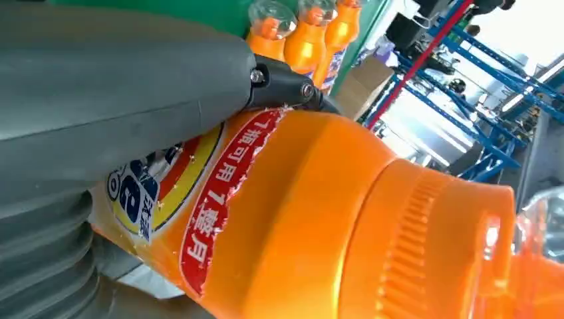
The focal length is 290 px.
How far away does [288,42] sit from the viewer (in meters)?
0.47

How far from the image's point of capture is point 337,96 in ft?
3.44

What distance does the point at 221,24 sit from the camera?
35.2cm
